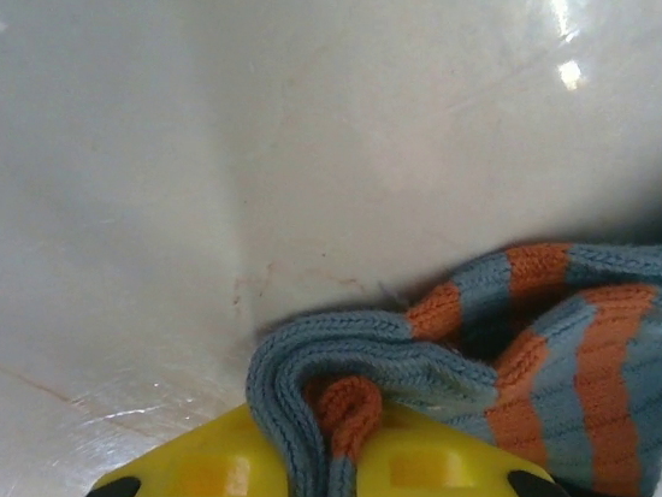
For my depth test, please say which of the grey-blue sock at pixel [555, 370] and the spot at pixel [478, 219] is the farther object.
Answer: the grey-blue sock at pixel [555, 370]
